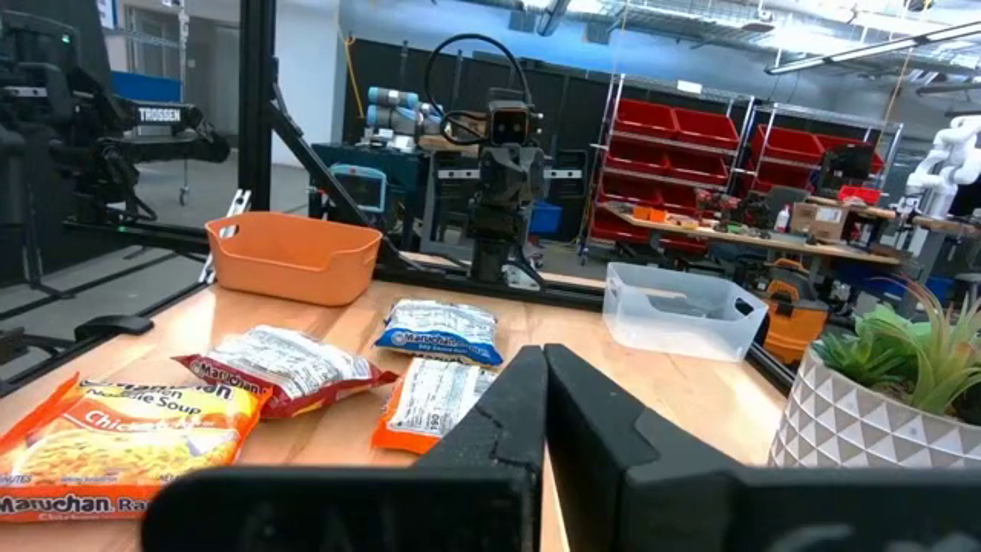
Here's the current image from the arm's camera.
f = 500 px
**Should the gripper move to the right or to the left in order to pull away from the red Maruchan packet at pixel column 267, row 359?**
right

**fingertips to the left of the red-and-yellow Maruchan packet at pixel column 111, row 437?**
nope

**would the gripper's fingertips end up beyond the red Maruchan packet at pixel column 267, row 359 after going 600 mm forward?**
yep

**Does a forward translation of 70 mm leave the gripper's fingertips short of the point level with the red-and-yellow Maruchan packet at pixel column 111, row 437?**
yep

